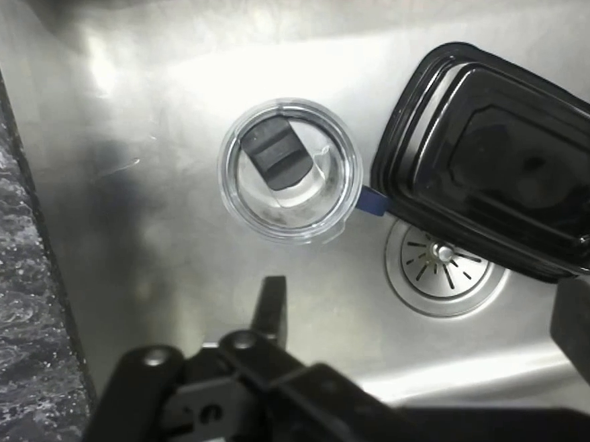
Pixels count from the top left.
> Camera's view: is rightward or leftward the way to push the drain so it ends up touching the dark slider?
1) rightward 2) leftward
2) leftward
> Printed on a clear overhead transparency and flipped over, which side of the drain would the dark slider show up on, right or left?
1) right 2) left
1) right
